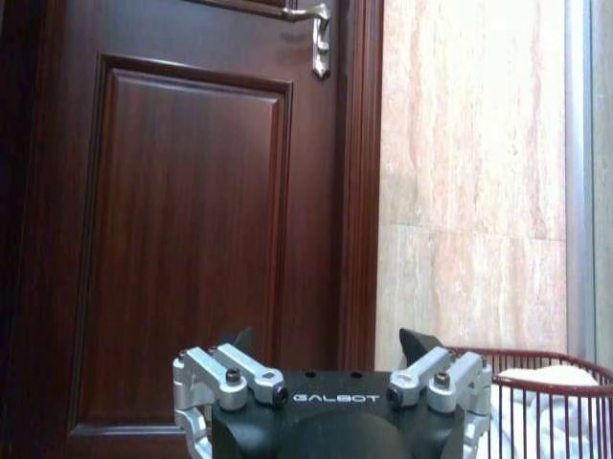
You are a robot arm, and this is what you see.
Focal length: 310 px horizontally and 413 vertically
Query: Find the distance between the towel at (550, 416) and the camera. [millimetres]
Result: 480 mm
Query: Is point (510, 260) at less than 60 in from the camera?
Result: yes
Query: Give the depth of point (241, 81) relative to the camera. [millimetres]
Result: 767 mm
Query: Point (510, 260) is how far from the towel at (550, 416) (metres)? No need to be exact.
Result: 0.32 m
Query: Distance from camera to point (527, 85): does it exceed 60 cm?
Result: yes
